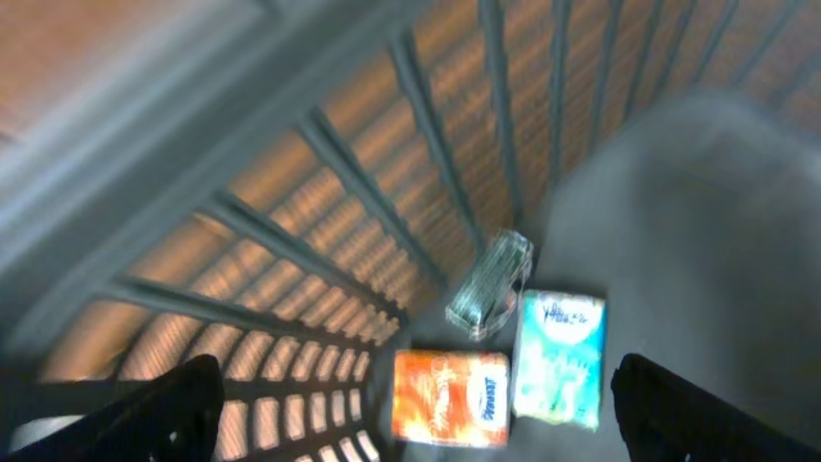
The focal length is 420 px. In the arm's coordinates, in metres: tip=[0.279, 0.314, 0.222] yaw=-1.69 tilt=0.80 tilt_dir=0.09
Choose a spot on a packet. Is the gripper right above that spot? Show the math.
Packet: at (449, 384)
Going straight down, the gripper lands at: (470, 374)
Gap right in the picture ≈ -0.013 m
Gap up in the picture ≈ -0.007 m
Picture right, in the arm's axes = (cos(yaw), sin(yaw)) = (cos(-1.69), sin(-1.69)) = (-0.119, -0.993)
Picture up, in the arm's axes = (-sin(yaw), cos(yaw)) = (0.993, -0.119)
Move = gap right × picture right + gap up × picture up = -0.013 × (-0.119, -0.993) + (-0.007) × (0.993, -0.119) = (-0.005, 0.014) m
Target = tip + move = (0.279, 0.314) + (-0.005, 0.014) = (0.274, 0.328) m
Distance to move = √((-0.005)² + 0.014²) = 0.015 m
Lined up (within 0.02 m)? 0.015 < 0.02, so yes
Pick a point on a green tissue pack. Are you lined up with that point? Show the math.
Green tissue pack: at (559, 342)
Going straight down, the gripper lands at: (470, 374)
Gap right in the picture ≈ 0.054 m
Gap up in the picture ≈ 0.019 m
Picture right, in the arm's axes = (cos(yaw), sin(yaw)) = (cos(-1.69), sin(-1.69)) = (-0.119, -0.993)
Picture up, in the arm's axes = (-sin(yaw), cos(yaw)) = (0.993, -0.119)
Move = gap right × picture right + gap up × picture up = 0.054 × (-0.119, -0.993) + 0.019 × (0.993, -0.119) = (0.012, -0.056) m
Target = tip + move = (0.279, 0.314) + (0.012, -0.056) = (0.291, 0.258) m
Distance to move = √(0.012² + (-0.056)²) = 0.057 m
Lined up (within 0.02 m)? 0.057 ≥ 0.02, so no
